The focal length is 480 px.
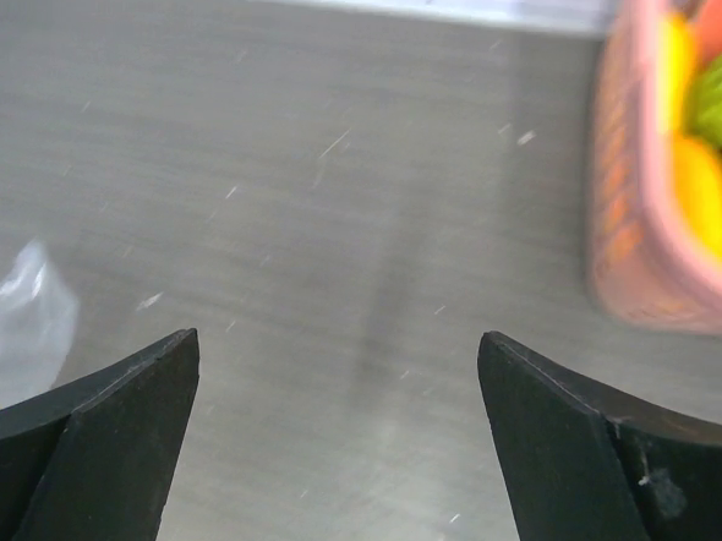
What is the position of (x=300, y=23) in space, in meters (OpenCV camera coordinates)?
(-0.060, -0.245, 0.478)

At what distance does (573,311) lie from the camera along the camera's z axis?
36.9 centimetres

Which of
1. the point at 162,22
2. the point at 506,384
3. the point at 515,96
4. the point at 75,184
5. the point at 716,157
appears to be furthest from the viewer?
the point at 162,22

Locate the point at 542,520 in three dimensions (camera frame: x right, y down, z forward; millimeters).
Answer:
(39, 53, 101)

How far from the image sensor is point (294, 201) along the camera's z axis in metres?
0.428

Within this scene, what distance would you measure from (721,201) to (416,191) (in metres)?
0.210

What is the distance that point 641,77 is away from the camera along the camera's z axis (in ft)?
0.764

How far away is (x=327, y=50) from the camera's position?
465 mm

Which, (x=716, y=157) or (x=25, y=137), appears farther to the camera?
(x=25, y=137)

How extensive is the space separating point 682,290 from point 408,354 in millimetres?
202

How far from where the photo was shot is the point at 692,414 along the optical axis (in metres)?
0.340

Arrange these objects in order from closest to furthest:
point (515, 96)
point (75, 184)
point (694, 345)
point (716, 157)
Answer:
point (716, 157)
point (694, 345)
point (515, 96)
point (75, 184)

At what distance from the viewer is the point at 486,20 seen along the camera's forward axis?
0.447 metres

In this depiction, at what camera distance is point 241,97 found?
466 millimetres

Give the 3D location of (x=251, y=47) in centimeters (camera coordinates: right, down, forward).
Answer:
(-11.0, -22.3, 48.0)

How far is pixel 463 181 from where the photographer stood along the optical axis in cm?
40.9

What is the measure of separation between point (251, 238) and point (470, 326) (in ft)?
0.663

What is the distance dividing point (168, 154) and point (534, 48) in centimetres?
35.2

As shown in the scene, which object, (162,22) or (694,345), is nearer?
(694,345)

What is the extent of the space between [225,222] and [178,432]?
12.78 inches

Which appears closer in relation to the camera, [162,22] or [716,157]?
[716,157]

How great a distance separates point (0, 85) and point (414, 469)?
59.0 cm

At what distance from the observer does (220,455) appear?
1.247ft
